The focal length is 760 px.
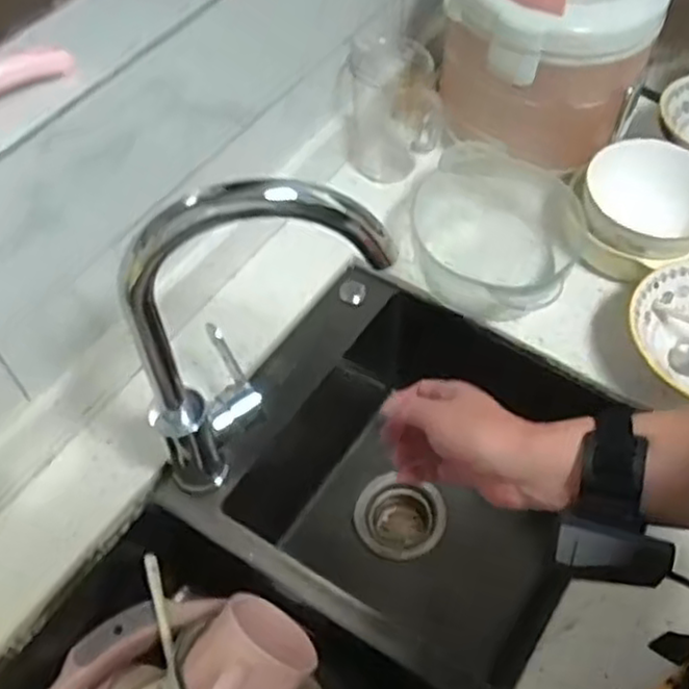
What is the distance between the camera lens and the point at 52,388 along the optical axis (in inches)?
27.28

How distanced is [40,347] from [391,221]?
421 millimetres

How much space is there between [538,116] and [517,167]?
61 mm

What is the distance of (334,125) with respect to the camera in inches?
36.87

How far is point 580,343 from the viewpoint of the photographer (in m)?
0.807

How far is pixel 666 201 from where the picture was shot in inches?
34.44

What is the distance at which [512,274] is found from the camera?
87.1 cm

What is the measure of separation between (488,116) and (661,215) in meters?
0.237

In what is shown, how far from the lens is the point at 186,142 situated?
0.730m

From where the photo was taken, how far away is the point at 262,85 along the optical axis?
2.504 feet

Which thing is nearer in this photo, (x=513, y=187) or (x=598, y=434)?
(x=598, y=434)

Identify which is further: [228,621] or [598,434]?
[228,621]

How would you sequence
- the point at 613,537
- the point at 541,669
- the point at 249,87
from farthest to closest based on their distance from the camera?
the point at 249,87 → the point at 541,669 → the point at 613,537

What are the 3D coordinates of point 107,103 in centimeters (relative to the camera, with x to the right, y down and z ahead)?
(-19.8, -20.2, 67.3)

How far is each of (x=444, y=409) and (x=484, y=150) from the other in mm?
461

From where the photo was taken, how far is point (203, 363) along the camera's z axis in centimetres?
79.4

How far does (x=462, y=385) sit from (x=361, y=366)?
1.589ft

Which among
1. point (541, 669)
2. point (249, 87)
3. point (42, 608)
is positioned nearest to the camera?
point (541, 669)

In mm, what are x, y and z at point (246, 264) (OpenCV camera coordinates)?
(-101, -82, 808)

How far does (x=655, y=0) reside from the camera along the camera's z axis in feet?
2.539

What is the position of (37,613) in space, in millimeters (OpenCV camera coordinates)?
(-265, 234, 661)

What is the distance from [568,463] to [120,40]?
500 millimetres
